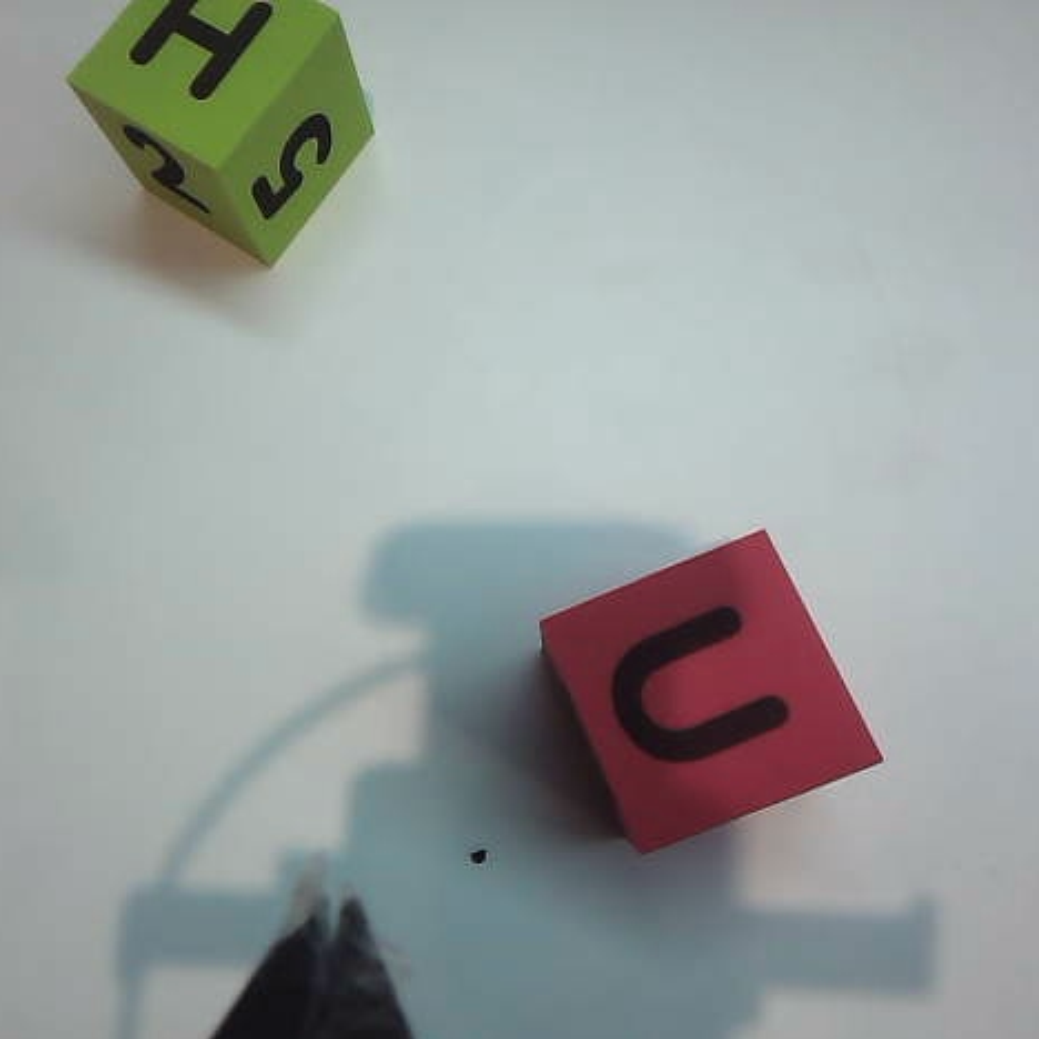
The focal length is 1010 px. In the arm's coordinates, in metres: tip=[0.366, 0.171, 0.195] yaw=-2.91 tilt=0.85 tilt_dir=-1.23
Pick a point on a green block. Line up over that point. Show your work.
Green block: at (229, 101)
Spot straight below the gripper: (472, 869)
Error right in the picture ≈ -0.055 m
Error up in the picture ≈ 0.178 m
Picture right, in the arm's axes = (cos(yaw), sin(yaw)) = (cos(-2.91), sin(-2.91)) = (-0.973, -0.230)
Picture up, in the arm's axes = (-sin(yaw), cos(yaw)) = (0.230, -0.973)
Move = error right × picture right + error up × picture up = -0.055 × (-0.973, -0.230) + 0.178 × (0.230, -0.973) = (0.094, -0.161) m
Target = tip + move = (0.366, 0.171) + (0.094, -0.161) = (0.460, 0.010) m
Length of the move = √(0.094² + (-0.161)²) = 0.186 m
Lined up to begin with (within 0.02 m)? 0.186 ≥ 0.02, so no
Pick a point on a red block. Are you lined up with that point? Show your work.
Red block: at (713, 709)
Spot straight below the gripper: (472, 869)
Error right in the picture ≈ 0.052 m
Error up in the picture ≈ 0.033 m
Picture right, in the arm's axes = (cos(yaw), sin(yaw)) = (cos(-2.91), sin(-2.91)) = (-0.973, -0.230)
Picture up, in the arm's axes = (-sin(yaw), cos(yaw)) = (0.230, -0.973)
Move = error right × picture right + error up × picture up = 0.052 × (-0.973, -0.230) + 0.033 × (0.230, -0.973) = (-0.043, -0.044) m
Target = tip + move = (0.366, 0.171) + (-0.043, -0.044) = (0.323, 0.127) m
Length of the move = √((-0.043)² + (-0.044)²) = 0.062 m
Lined up (within 0.02 m)? 0.062 ≥ 0.02, so no
